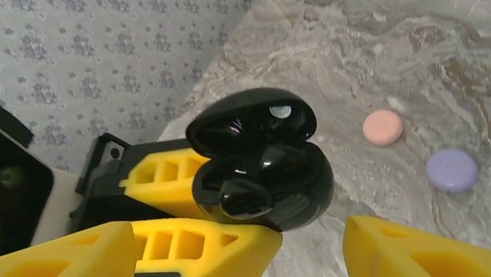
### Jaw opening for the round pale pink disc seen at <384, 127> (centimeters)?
The estimated width of the round pale pink disc seen at <384, 127> is 5.0 cm.

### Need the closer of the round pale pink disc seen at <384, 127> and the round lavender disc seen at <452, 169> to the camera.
From the camera's viewpoint, the closer of the round pale pink disc seen at <384, 127> and the round lavender disc seen at <452, 169> is the round lavender disc.

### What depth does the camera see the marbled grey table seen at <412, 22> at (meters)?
The marbled grey table seen at <412, 22> lies at roughly 0.536 m from the camera.

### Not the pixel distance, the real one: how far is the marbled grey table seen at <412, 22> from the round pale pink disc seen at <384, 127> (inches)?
A straight line from the marbled grey table seen at <412, 22> to the round pale pink disc seen at <384, 127> would be 7.8 in long.

